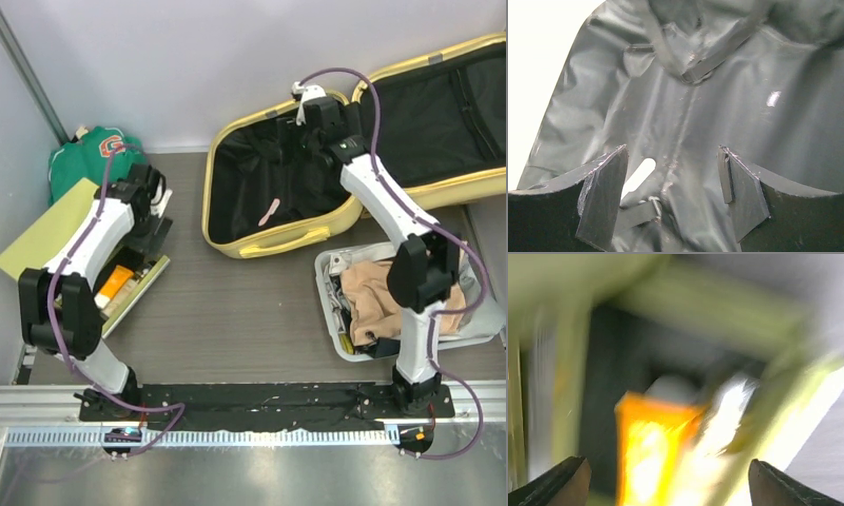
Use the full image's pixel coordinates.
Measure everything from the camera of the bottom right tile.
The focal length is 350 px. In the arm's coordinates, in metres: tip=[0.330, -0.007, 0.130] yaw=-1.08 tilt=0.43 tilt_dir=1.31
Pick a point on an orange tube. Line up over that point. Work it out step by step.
Orange tube: pixel (647, 462)
Going straight down, the gripper lands at: (711, 380)
Gap right in the picture ≈ -0.036 m
Gap up in the picture ≈ -0.056 m
Picture right, in the arm's axes = (cos(yaw), sin(yaw)) = (cos(-1.08), sin(-1.08)) = (0.471, -0.882)
Picture up, in the arm's axes = (-sin(yaw), cos(yaw)) = (0.882, 0.471)
Move = gap right × picture right + gap up × picture up = -0.036 × (0.471, -0.882) + (-0.056) × (0.882, 0.471) = (-0.066, 0.005) m
Target = tip + move = (0.330, -0.007) + (-0.066, 0.005) = (0.264, -0.002) m
Length of the move = √((-0.066)² + 0.005²) = 0.066 m
Lined up to begin with (within 0.02 m)? 0.066 ≥ 0.02, so no
